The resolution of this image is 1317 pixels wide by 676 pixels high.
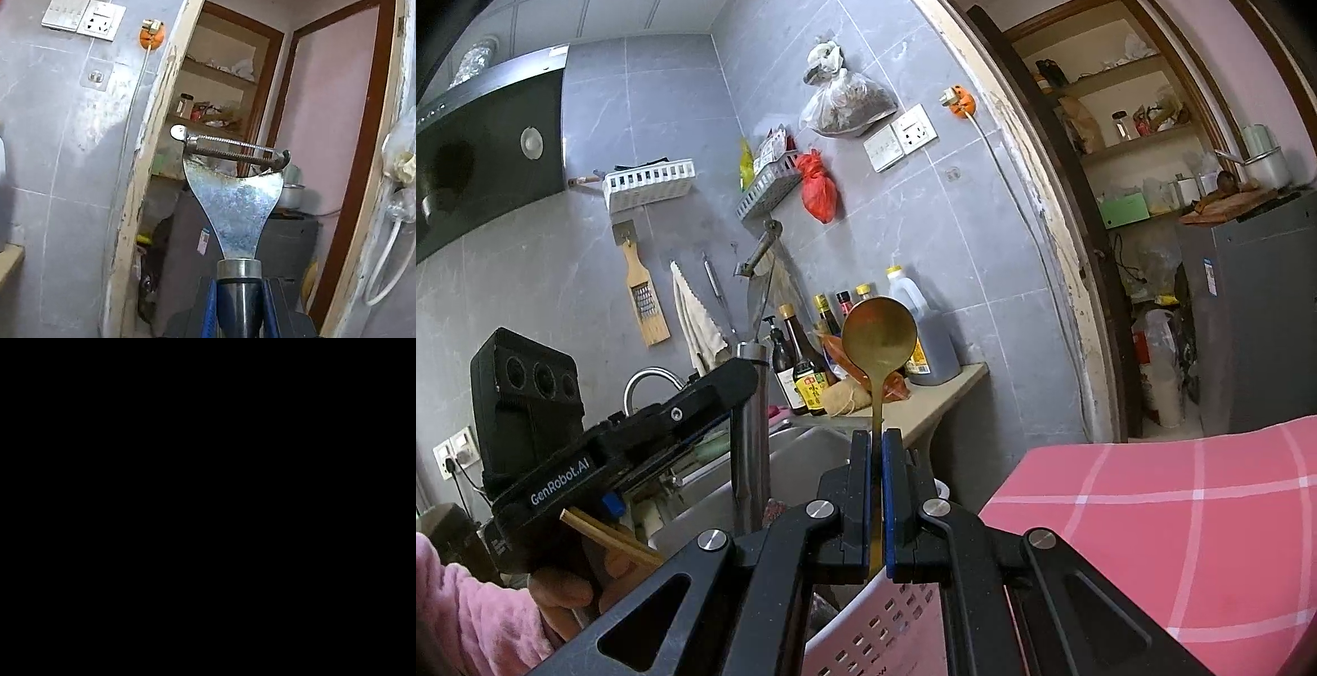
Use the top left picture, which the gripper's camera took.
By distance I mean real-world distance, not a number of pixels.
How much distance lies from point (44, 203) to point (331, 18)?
5.836 feet

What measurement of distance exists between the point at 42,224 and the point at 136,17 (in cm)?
48.6

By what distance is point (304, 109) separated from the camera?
68.04 inches

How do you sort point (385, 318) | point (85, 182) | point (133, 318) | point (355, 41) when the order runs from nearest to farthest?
point (85, 182), point (385, 318), point (355, 41), point (133, 318)

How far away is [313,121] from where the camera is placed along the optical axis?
1617mm

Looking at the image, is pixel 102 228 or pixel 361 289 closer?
pixel 102 228

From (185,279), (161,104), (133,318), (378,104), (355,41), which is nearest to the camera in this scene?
(161,104)

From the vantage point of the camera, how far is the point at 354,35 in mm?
1405

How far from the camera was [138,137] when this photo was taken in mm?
662

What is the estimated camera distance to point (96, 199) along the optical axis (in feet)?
2.063

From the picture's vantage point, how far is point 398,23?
923 millimetres

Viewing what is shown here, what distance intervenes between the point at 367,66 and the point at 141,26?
1.124m

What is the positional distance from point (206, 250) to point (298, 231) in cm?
40.9

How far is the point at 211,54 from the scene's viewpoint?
6.922 feet

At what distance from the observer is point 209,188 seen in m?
0.140

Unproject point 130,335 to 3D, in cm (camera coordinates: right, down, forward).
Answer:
(-45.5, 91.7, 153.3)

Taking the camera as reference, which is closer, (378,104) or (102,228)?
(102,228)

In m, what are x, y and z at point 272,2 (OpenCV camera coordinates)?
(0.450, -1.263, 2.065)

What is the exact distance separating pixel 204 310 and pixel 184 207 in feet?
4.516

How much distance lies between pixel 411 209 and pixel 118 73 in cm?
84.6

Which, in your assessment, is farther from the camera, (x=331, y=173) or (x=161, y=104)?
(x=331, y=173)

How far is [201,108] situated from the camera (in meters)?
2.092

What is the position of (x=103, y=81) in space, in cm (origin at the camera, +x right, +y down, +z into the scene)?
(-22.1, -18.6, 61.4)
